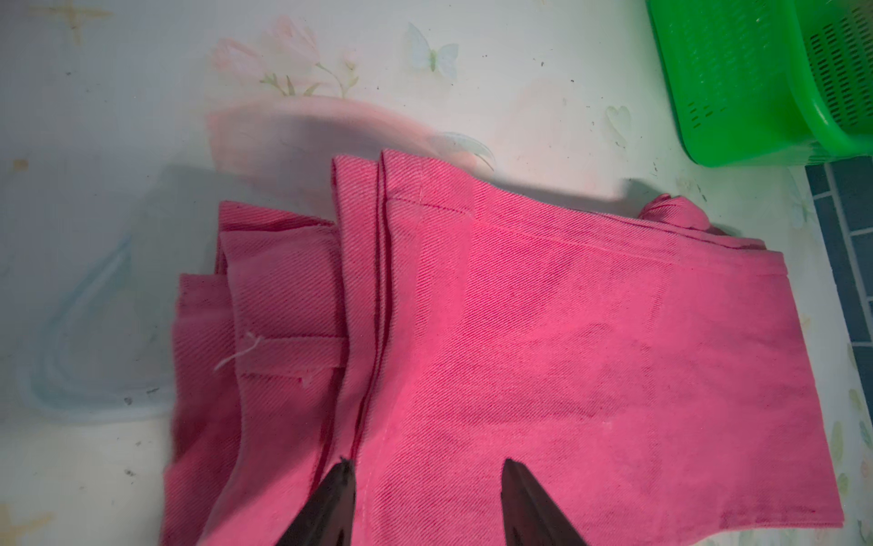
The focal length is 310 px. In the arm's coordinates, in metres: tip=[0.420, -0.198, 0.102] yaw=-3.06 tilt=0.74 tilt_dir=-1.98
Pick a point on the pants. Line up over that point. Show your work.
Pants: at (519, 331)
Going straight down, the gripper lands at: (386, 427)
Error right in the picture ≈ 0.084 m
Error up in the picture ≈ 0.041 m
Picture right, in the arm's axes = (cos(yaw), sin(yaw)) = (cos(-3.06), sin(-3.06)) = (-0.997, -0.082)
Picture up, in the arm's axes = (-sin(yaw), cos(yaw)) = (0.082, -0.997)
Move = error right * picture right + error up * picture up = 0.084 * (-0.997, -0.082) + 0.041 * (0.082, -0.997) = (-0.080, -0.048) m
New position = tip + move = (0.420, -0.198) + (-0.080, -0.048) = (0.340, -0.246) m
Distance to move = sqrt((-0.080)^2 + (-0.048)^2) = 0.093 m
Lined up before moving (within 0.02 m)? 0.093 >= 0.02, so no
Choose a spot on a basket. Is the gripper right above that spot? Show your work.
Basket: at (737, 94)
Going straight down, the gripper lands at: (386, 427)
Error right in the picture ≈ 0.317 m
Error up in the picture ≈ 0.242 m
Picture right, in the arm's axes = (cos(yaw), sin(yaw)) = (cos(-3.06), sin(-3.06)) = (-0.997, -0.082)
Picture up, in the arm's axes = (-sin(yaw), cos(yaw)) = (0.082, -0.997)
Move = error right * picture right + error up * picture up = 0.317 * (-0.997, -0.082) + 0.242 * (0.082, -0.997) = (-0.296, -0.267) m
New position = tip + move = (0.420, -0.198) + (-0.296, -0.267) = (0.124, -0.465) m
Distance to move = sqrt((-0.296)^2 + (-0.267)^2) = 0.399 m
Lined up (within 0.02 m)? 0.399 >= 0.02, so no
